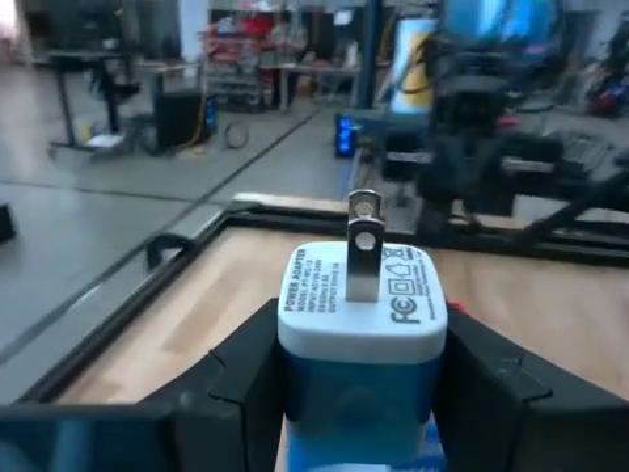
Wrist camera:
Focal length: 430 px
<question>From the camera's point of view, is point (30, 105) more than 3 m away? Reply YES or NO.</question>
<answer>YES</answer>
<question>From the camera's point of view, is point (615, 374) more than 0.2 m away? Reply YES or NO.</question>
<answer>YES</answer>
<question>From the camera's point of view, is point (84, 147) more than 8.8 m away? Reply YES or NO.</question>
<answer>NO</answer>
